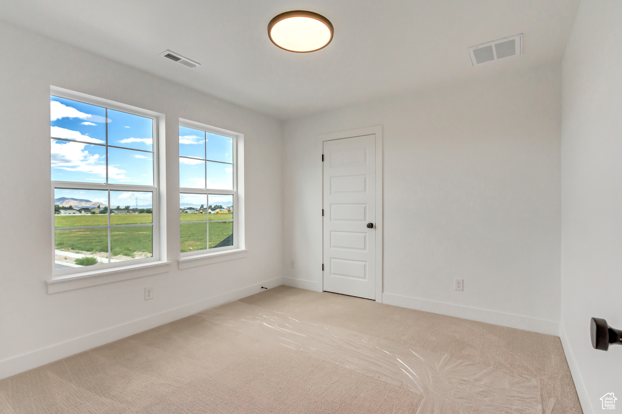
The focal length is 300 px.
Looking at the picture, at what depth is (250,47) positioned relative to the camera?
2.57m

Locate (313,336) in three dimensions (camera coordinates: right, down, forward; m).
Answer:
(0.02, 1.23, 2.88)

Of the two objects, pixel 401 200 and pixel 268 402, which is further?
pixel 401 200

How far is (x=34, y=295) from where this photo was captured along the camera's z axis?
233cm

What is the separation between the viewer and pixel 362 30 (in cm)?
232

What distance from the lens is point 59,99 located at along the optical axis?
259 centimetres

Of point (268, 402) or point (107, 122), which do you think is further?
point (107, 122)

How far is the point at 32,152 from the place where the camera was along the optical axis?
235cm

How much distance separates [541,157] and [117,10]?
3765 millimetres

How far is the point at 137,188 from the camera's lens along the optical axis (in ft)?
10.1

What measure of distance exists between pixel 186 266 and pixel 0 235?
5.09 feet

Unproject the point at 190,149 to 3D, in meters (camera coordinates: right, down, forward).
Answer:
(-1.44, -0.69, 3.62)

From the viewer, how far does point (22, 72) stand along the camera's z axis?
7.50ft

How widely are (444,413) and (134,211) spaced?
312cm

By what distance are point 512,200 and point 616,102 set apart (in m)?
1.97

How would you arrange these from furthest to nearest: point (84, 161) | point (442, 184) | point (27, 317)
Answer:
point (442, 184) → point (84, 161) → point (27, 317)

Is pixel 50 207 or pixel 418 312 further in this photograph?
pixel 418 312

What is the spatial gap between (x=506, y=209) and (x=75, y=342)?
164 inches

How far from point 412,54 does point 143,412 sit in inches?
132

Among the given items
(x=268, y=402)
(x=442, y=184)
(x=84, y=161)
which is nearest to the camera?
(x=268, y=402)

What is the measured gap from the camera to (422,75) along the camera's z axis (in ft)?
10.2

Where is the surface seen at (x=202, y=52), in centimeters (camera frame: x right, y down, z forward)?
(-95, -135, 265)

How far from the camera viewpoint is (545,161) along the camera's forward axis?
2.91 meters
